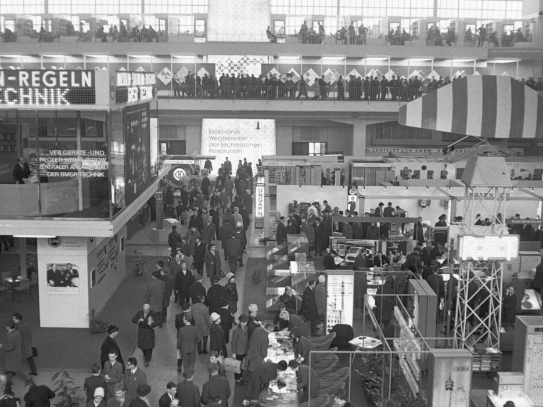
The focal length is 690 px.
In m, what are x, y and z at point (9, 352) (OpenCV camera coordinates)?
(-4.93, 2.80, 13.03)

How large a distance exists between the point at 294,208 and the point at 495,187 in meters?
11.6

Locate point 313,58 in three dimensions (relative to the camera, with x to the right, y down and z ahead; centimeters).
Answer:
(247, -857, 4090)

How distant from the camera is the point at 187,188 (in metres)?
30.9

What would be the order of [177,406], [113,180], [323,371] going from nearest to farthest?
1. [177,406]
2. [323,371]
3. [113,180]

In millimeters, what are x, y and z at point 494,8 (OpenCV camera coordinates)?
(14139, -12334, 43832)

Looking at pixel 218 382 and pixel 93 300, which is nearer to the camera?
pixel 218 382

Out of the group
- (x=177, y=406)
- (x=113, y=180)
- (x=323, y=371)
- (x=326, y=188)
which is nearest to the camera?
(x=177, y=406)

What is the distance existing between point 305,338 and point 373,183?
18.9m

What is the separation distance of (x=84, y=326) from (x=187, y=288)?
263 cm

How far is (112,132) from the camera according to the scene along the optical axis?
51.7 ft

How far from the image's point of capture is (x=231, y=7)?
41.2m

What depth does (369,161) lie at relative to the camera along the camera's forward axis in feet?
105

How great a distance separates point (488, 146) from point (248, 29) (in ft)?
95.7

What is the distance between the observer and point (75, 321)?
15789 millimetres

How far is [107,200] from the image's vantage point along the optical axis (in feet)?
50.7

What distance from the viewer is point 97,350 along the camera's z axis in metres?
14.5

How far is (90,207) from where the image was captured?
51.0 ft

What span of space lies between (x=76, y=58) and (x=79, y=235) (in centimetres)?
2795

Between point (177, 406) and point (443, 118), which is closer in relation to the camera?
point (177, 406)

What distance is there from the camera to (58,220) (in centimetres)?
1494

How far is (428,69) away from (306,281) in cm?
2779
